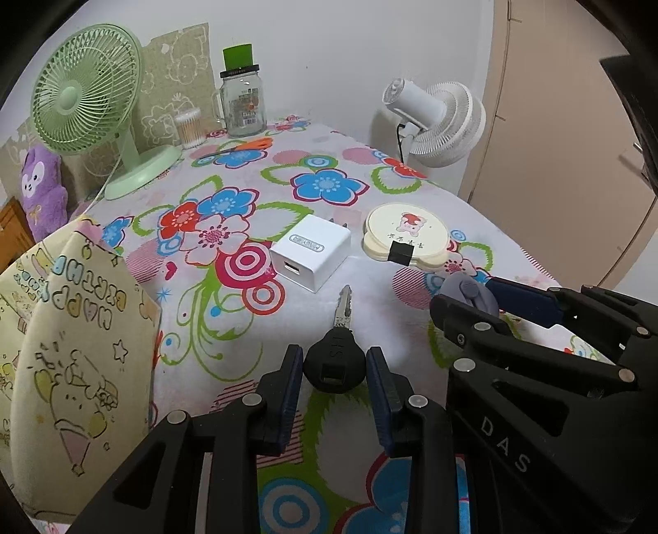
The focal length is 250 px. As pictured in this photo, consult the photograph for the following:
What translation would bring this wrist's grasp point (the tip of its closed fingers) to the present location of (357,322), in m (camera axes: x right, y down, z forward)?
(0.017, -0.013, 0.027)

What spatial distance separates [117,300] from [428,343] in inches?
7.43

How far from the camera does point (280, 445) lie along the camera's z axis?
6.5 centimetres

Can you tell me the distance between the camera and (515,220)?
0.905 m

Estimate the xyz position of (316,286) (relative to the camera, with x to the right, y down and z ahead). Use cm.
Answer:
(-1.0, -0.1, 16.7)

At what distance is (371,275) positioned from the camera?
0.180 m

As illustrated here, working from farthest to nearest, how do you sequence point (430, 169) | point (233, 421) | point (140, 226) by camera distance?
point (430, 169), point (140, 226), point (233, 421)

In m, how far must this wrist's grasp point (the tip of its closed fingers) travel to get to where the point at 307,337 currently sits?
0.025

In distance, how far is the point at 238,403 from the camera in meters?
0.073

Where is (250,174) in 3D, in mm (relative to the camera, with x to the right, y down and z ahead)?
(-101, -141, 283)

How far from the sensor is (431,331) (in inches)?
5.99

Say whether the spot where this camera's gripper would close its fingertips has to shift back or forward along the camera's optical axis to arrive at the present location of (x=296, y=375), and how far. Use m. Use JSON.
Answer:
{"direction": "back", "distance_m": 0.031}

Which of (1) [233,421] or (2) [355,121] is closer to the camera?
(1) [233,421]

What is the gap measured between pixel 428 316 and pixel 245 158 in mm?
322

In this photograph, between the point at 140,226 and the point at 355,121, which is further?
the point at 355,121

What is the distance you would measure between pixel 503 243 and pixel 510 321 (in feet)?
0.311

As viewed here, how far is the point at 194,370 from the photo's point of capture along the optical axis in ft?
0.442

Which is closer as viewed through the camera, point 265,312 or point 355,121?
point 265,312

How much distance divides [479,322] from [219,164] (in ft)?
1.211

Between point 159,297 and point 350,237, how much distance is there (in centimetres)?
15.5

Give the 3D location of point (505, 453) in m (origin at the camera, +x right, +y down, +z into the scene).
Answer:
(0.041, 0.039, 0.039)

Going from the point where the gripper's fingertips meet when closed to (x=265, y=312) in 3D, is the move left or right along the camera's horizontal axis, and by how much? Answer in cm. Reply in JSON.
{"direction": "left", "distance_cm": 4.3}

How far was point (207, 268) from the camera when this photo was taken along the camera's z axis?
0.607 ft

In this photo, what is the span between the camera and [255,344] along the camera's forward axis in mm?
148

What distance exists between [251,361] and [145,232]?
208mm

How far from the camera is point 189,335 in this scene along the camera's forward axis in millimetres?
150

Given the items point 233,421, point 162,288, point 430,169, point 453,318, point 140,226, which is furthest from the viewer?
point 430,169
